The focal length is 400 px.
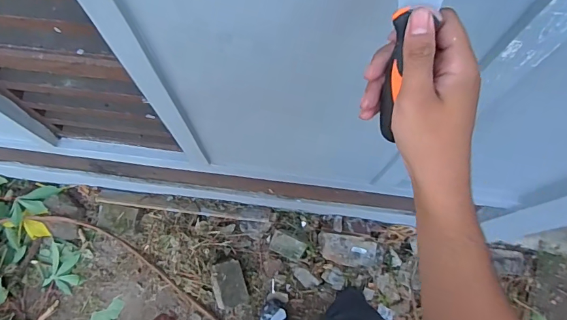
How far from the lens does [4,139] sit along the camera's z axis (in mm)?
1254

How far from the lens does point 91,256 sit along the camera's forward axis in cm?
154.7

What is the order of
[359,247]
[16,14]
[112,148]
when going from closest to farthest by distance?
[16,14] → [112,148] → [359,247]

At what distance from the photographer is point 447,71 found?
305mm

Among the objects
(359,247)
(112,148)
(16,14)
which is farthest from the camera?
(359,247)

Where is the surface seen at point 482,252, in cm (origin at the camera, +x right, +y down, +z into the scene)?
(17.3, 8.1, 35.9)

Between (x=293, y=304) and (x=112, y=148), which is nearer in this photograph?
(x=112, y=148)

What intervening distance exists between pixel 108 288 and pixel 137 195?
0.385 meters

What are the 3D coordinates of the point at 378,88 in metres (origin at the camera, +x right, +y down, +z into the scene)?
(0.081, -0.061, 0.349)

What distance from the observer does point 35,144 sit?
50.08 inches

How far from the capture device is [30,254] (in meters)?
1.558

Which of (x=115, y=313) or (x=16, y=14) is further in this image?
(x=115, y=313)

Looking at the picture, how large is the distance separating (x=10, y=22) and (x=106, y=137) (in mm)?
484

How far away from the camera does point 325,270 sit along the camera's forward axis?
151.9 cm

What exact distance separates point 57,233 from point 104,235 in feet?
0.589

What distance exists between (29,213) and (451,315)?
1.659 meters

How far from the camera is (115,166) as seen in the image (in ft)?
4.343

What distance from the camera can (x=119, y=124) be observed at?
962mm

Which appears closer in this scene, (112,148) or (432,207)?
(432,207)

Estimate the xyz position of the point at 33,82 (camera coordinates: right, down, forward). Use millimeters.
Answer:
(-514, -158, 804)

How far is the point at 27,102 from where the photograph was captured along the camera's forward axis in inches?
35.17

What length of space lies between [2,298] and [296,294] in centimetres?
112.9

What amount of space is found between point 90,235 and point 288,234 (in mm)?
773
